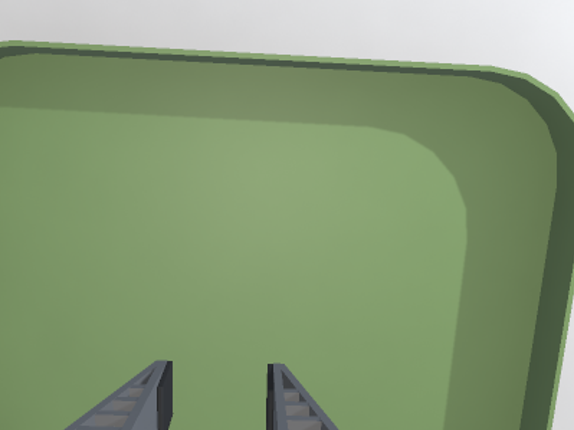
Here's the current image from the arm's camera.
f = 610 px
- Would you say the tray near (245,266) sits under 500 mm away from the camera?
- yes
- The point at (310,69) — depth (millimeters)? A rough figure will do. Tell me briefly.
- 275 mm.
- Estimate the real-world distance between the point at (387,243) and the tray near (245,266). In millimeters, please. A rough figure will do. Tell me briefly.
- Somewhere around 68 mm.
- Give me the range from the camera to the point at (161,88). In millimeters, please. A rough figure will do. Tell me briefly.
- Close to 273 mm.
- Checking: how far is the point at (311,250) from my camera right now (millimeters)? A rough figure will do. Tell me briefly.
- Roughly 286 mm from the viewpoint.
- If I'm looking through this camera, how far away is the point at (387,243) (millimeters)? A rough figure will do. Tell me briefly.
- I'd say 287 mm.
